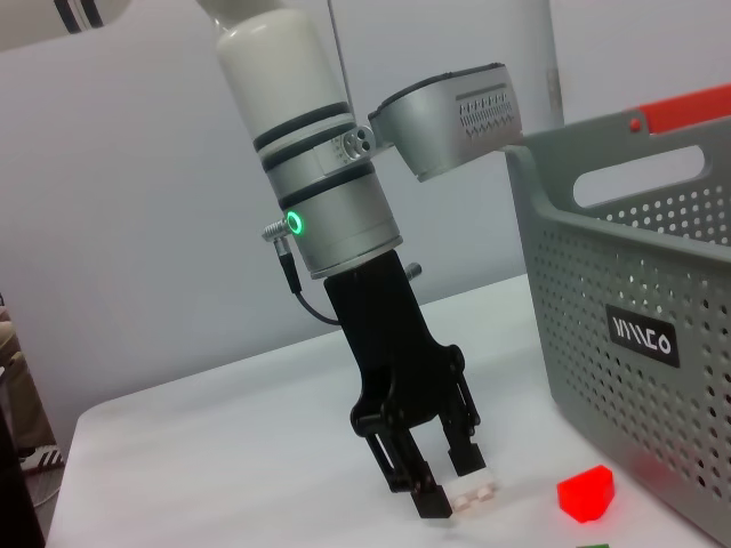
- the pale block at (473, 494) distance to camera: 0.42 meters
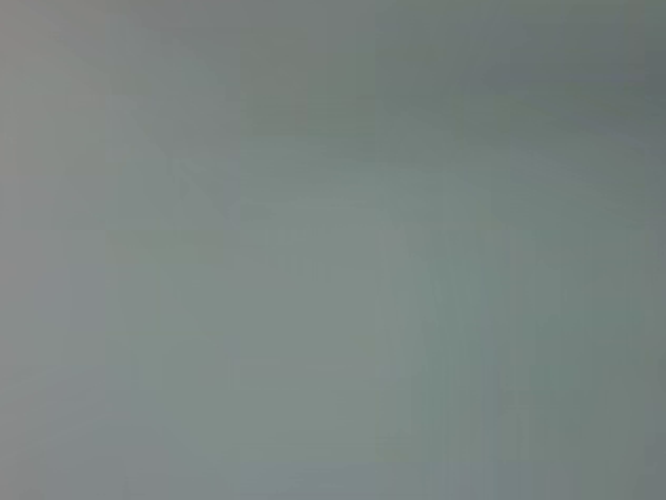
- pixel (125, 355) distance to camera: 0.23 meters
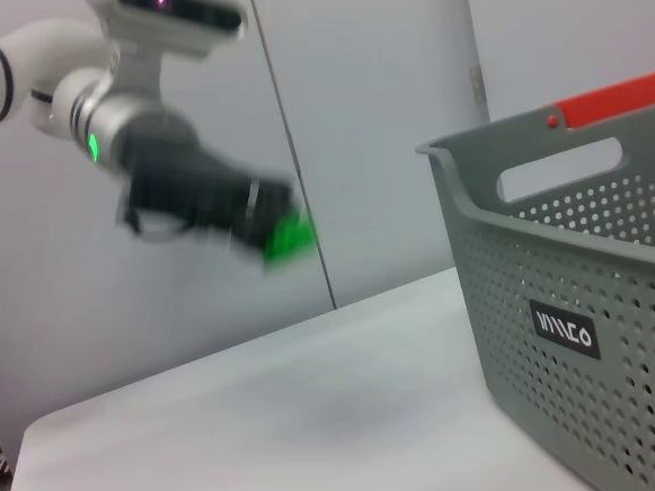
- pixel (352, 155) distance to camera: 0.81 meters
